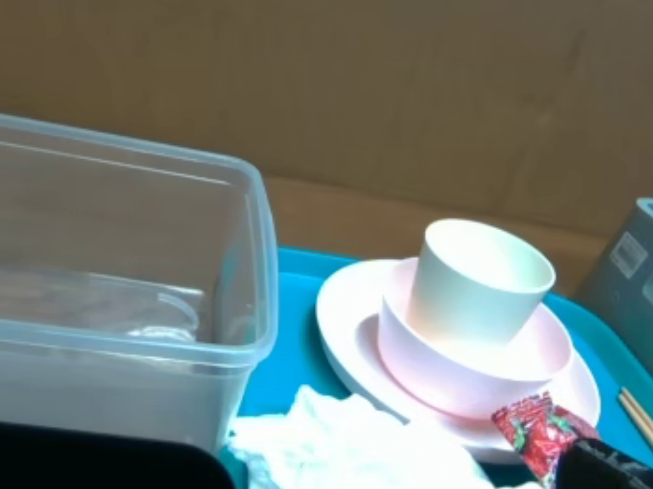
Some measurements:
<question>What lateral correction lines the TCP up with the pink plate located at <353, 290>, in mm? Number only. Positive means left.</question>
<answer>-60</answer>
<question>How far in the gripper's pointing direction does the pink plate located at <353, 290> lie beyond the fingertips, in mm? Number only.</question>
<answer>314</answer>
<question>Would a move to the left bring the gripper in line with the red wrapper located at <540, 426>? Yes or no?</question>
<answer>no</answer>
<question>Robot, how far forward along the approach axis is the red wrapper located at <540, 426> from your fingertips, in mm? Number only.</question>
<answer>154</answer>
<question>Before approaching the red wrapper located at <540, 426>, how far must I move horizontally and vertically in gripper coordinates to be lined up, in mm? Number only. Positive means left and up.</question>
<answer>(-130, -133)</answer>
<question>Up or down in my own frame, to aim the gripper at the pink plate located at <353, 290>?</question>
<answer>down</answer>
